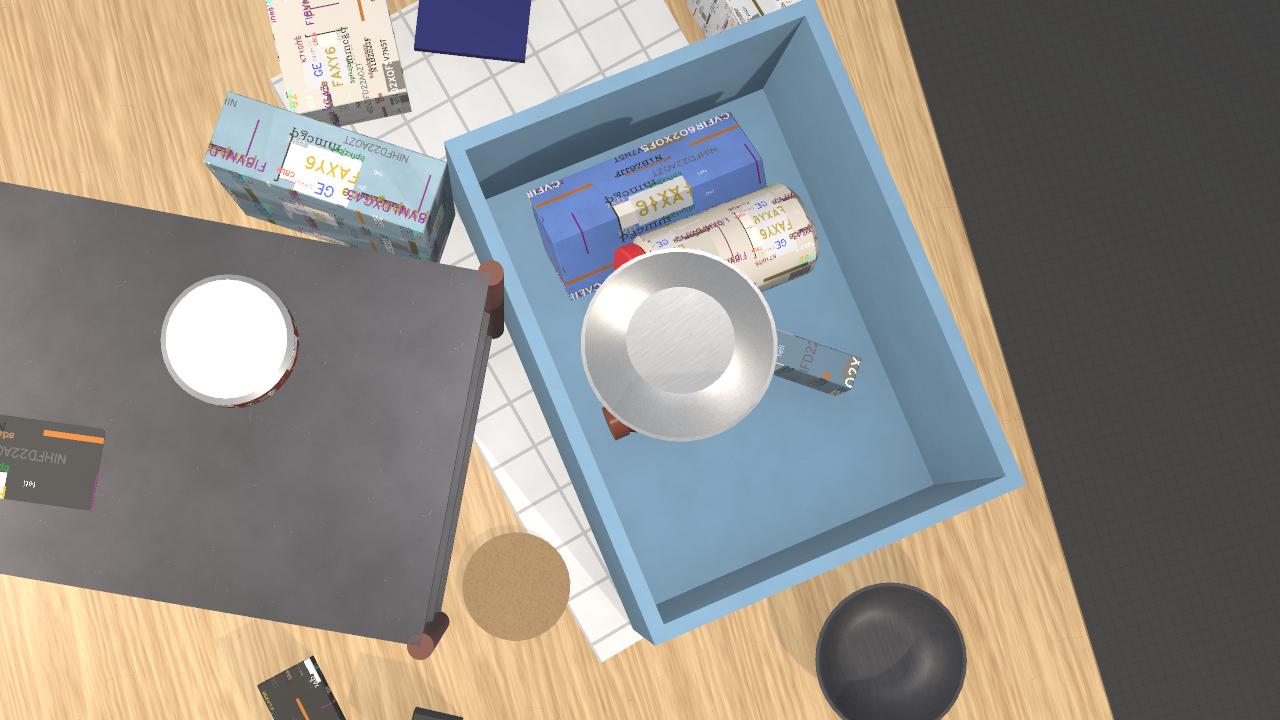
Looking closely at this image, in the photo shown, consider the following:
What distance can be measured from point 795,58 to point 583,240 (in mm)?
224

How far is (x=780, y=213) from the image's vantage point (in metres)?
1.389

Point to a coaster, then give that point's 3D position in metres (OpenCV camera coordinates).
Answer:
(516, 586), at (-0.104, 0.191, 1.465)

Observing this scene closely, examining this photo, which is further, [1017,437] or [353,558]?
[1017,437]

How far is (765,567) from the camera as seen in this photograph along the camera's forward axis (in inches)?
54.30

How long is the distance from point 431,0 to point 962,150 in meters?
1.012

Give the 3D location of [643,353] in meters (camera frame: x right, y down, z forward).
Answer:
(0.003, -0.005, 1.364)

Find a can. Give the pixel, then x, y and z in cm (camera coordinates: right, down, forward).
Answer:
[229,341], at (-26.4, -1.2, 111.7)

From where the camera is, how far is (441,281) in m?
1.167

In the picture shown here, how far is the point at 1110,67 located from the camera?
2337 millimetres

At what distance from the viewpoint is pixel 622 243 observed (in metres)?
1.427

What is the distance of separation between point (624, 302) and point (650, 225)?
10.1 centimetres

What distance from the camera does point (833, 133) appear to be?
1365 mm

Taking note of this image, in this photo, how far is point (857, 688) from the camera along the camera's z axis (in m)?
1.479

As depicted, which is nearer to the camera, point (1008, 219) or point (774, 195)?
point (774, 195)

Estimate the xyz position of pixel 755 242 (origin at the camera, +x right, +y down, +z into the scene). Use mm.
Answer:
(92, -93, 1379)

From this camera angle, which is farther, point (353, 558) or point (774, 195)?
point (774, 195)

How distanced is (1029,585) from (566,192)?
1.720ft

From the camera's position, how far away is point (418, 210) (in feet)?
4.192
